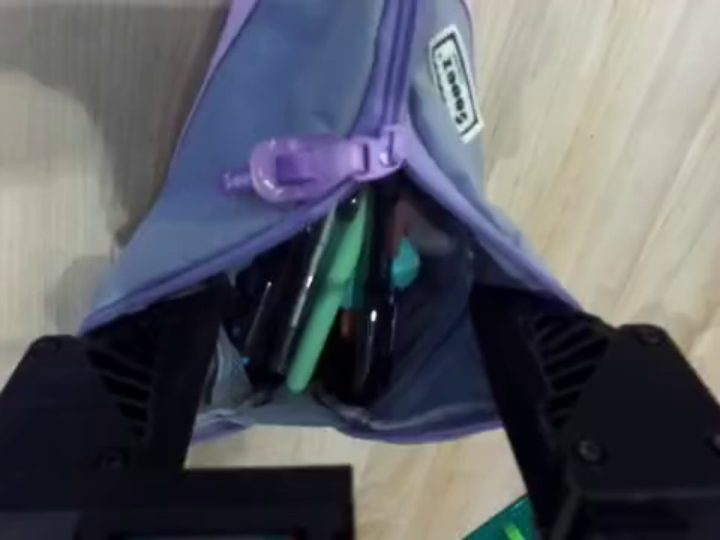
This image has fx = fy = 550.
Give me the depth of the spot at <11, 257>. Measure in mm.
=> 213 mm
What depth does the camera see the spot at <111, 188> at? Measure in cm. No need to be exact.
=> 21 cm
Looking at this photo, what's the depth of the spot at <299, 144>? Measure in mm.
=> 181 mm
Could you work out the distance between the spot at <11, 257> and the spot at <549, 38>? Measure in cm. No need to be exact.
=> 25 cm
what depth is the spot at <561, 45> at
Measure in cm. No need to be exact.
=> 26 cm
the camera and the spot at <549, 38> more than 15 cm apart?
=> Yes
